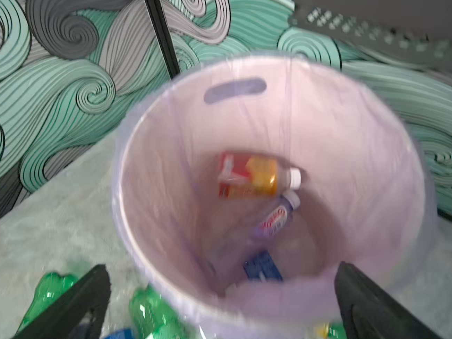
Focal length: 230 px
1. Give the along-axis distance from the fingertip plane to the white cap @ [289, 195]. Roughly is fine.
241 millimetres
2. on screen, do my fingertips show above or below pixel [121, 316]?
above
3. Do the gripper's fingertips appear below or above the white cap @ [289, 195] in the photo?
below
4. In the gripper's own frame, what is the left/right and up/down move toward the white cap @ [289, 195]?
right 113 millimetres and down 153 millimetres
